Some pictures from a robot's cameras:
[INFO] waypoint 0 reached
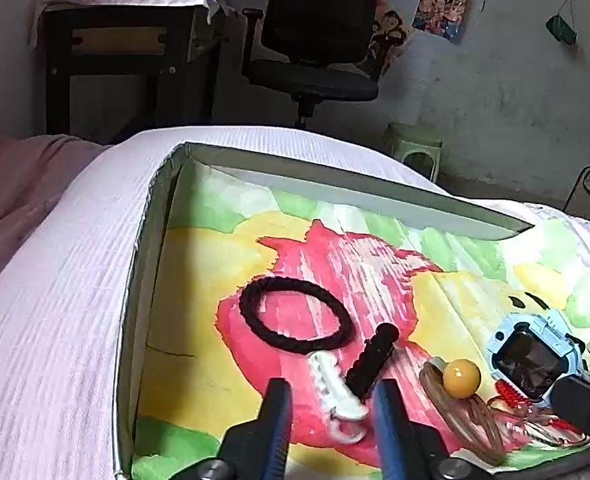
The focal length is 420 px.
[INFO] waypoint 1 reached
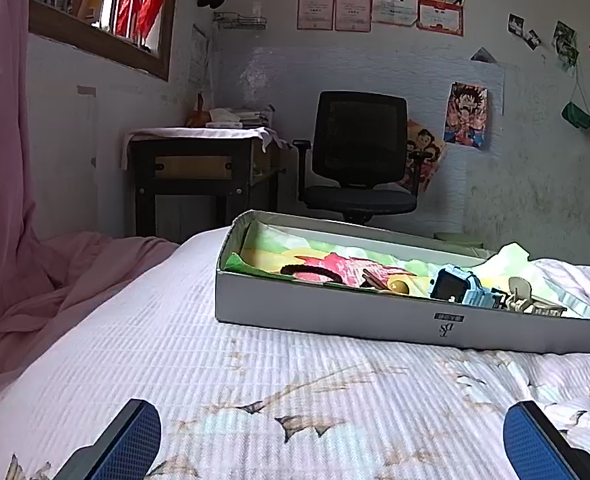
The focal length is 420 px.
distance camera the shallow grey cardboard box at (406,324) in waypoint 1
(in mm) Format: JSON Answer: {"estimate_mm": 275}
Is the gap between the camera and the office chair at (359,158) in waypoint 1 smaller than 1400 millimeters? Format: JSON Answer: {"estimate": false}
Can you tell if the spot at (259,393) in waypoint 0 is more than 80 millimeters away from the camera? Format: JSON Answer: {"estimate": true}
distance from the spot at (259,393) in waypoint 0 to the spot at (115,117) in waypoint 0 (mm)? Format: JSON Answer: {"estimate_mm": 1513}
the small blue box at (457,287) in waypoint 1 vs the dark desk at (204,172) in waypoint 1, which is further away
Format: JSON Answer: {"estimate": "dark desk"}
